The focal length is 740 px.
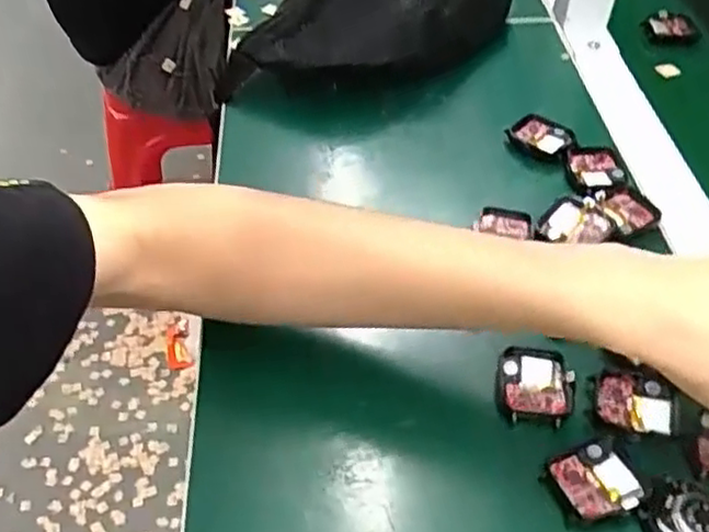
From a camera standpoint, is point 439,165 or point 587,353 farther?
point 439,165

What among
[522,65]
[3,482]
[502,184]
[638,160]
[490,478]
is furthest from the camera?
[3,482]

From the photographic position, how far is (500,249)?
353 mm

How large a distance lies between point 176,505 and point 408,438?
0.850 meters

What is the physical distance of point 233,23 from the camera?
0.715 m

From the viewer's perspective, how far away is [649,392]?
40.2cm

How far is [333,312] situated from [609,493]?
158 mm

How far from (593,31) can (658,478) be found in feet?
1.361

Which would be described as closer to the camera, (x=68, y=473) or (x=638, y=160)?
(x=638, y=160)

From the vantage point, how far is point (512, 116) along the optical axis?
0.579 meters

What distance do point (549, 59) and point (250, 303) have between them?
1.264ft

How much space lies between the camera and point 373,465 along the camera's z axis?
376mm

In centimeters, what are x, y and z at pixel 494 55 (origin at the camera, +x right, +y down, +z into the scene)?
(11.8, -17.8, 63.1)

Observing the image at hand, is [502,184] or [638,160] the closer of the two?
[502,184]

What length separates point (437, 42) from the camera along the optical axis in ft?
1.947

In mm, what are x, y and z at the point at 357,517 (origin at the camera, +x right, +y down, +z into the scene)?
(1, 122, 362)

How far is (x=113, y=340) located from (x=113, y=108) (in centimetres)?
43.3

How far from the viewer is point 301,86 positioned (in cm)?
58.6

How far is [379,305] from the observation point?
14.40 inches

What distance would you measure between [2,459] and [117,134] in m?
0.589

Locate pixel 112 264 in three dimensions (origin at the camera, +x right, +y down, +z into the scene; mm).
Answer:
(-125, -1, 373)

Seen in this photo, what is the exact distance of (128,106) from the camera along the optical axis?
47.18 inches

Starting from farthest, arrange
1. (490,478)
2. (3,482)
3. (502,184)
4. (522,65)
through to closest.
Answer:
(3,482)
(522,65)
(502,184)
(490,478)
